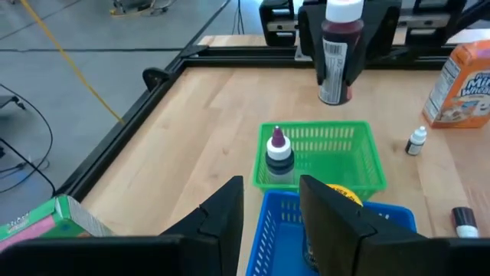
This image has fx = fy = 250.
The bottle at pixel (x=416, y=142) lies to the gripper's right.
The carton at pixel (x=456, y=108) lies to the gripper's right.
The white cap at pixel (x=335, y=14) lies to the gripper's right.
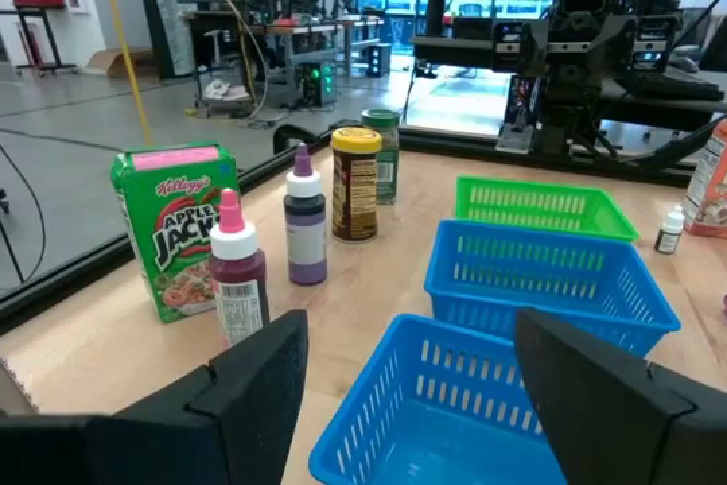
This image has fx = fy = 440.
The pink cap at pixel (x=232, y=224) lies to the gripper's left.
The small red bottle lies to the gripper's left.
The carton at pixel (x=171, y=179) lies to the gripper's left.
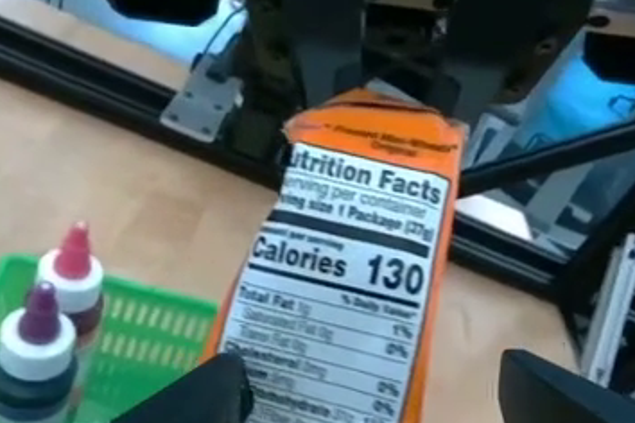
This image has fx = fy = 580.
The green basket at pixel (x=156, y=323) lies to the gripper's left.
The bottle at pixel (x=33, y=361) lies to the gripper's left.
